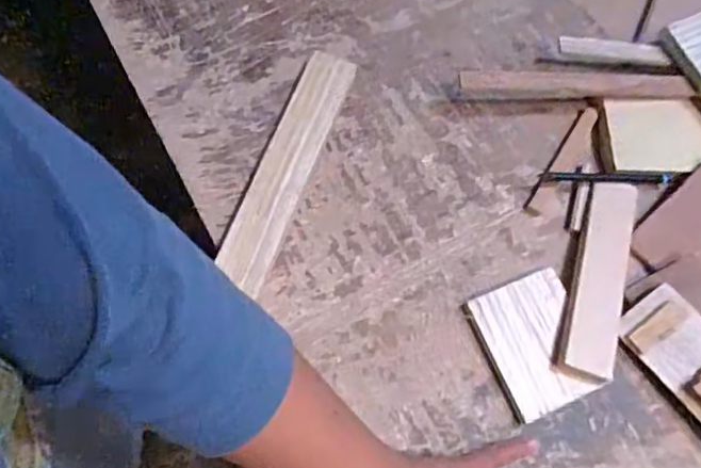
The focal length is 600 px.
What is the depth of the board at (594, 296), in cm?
46.3
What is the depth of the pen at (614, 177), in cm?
50.7
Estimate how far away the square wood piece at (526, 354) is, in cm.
45.7
